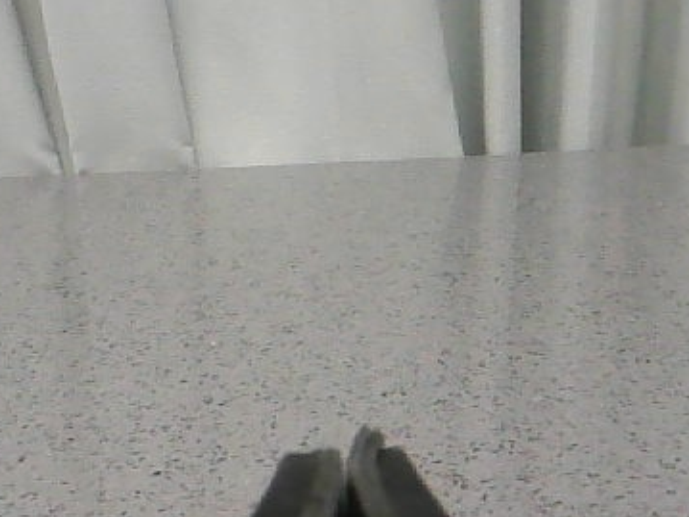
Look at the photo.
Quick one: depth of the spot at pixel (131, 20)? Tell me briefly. From the lens, the spot at pixel (131, 20) is about 64.3 centimeters away.
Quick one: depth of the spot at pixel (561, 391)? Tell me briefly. From the lens, the spot at pixel (561, 391) is about 34.2 centimeters away.
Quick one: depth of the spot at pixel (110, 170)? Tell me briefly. From the lens, the spot at pixel (110, 170) is about 68.0 centimeters away.
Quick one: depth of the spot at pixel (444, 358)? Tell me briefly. From the lens, the spot at pixel (444, 358) is about 37.3 centimeters away.
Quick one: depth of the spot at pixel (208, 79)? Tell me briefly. From the lens, the spot at pixel (208, 79) is about 67.4 centimeters away.
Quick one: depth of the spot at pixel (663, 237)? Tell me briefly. From the lens, the spot at pixel (663, 237) is about 50.2 centimeters away.
